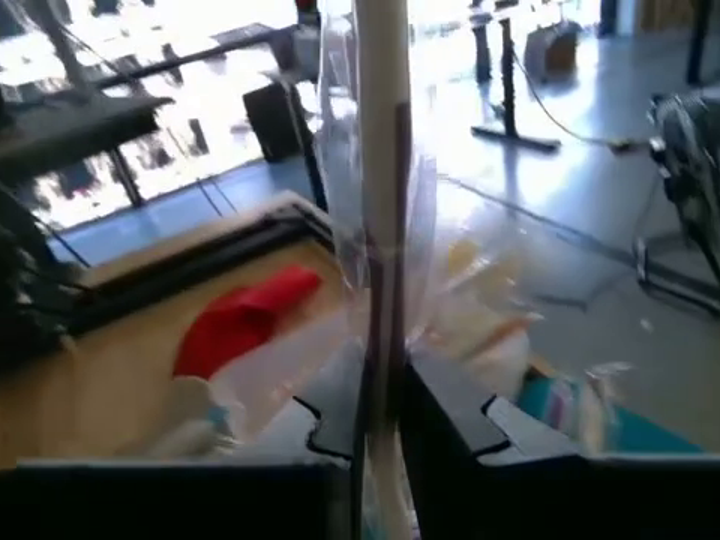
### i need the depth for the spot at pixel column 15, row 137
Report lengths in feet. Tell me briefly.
The camera is 3.2 ft from the spot at pixel column 15, row 137.

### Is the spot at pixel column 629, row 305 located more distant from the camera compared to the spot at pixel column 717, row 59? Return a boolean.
false

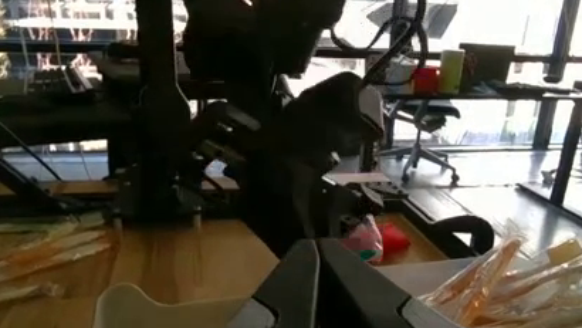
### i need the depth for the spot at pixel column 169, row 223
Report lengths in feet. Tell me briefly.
The camera is 2.1 ft from the spot at pixel column 169, row 223.

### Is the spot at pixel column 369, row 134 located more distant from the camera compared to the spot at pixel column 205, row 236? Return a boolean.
false

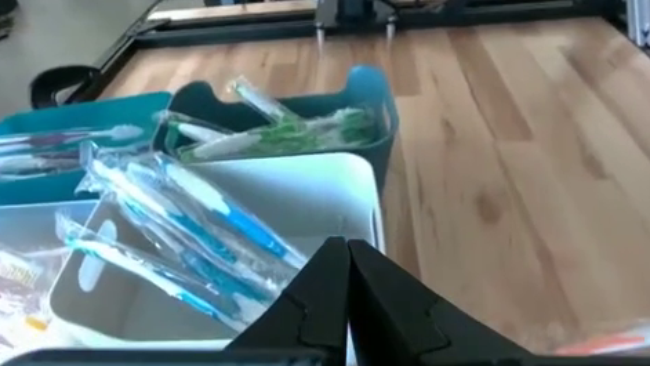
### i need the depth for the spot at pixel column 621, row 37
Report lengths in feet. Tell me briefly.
The camera is 2.0 ft from the spot at pixel column 621, row 37.

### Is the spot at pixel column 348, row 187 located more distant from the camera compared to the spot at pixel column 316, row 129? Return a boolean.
false

